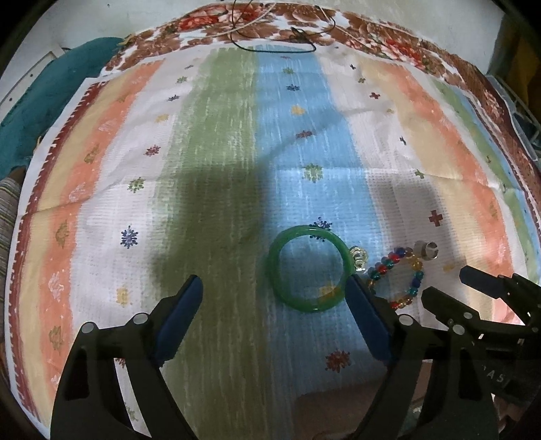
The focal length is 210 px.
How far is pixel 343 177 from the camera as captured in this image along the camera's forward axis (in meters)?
0.21

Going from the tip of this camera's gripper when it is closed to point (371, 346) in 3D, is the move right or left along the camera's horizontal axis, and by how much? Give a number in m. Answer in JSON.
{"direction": "right", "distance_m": 0.044}

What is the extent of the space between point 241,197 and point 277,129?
10.2cm

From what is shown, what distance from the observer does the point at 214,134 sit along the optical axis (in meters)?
0.23

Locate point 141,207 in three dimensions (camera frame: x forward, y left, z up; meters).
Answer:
(0.183, 0.136, 0.016)

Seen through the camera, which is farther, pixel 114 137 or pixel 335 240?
pixel 114 137

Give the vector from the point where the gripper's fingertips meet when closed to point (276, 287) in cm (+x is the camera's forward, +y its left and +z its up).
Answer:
(3.3, -0.2, -1.7)

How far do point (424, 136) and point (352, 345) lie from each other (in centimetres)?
31.5

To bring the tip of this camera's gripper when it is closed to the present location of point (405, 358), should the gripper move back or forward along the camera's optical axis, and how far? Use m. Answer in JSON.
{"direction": "back", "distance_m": 0.081}

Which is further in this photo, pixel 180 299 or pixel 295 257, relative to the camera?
pixel 295 257

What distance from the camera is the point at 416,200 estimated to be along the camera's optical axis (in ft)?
0.65

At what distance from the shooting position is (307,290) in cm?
16.4

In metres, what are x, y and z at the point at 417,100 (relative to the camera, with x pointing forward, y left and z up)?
(0.304, -0.304, 0.261)

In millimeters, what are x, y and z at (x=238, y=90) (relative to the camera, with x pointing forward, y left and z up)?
(265, 53, 200)

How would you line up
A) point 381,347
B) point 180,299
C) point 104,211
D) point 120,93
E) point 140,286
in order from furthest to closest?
point 120,93 > point 104,211 > point 140,286 > point 180,299 > point 381,347

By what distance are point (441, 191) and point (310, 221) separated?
0.19m

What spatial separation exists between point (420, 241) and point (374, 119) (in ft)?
0.58

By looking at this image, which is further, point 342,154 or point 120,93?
point 120,93

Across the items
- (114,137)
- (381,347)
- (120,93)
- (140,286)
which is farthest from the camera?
(120,93)

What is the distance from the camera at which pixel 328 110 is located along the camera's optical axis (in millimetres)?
253

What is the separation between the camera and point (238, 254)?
173 millimetres

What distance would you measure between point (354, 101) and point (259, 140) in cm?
17.7

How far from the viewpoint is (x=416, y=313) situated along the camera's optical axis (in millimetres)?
151

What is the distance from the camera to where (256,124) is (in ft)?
0.77

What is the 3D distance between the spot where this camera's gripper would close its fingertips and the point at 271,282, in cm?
3.7

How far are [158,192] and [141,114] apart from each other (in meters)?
0.17

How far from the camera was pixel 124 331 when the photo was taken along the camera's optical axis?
0.06 metres
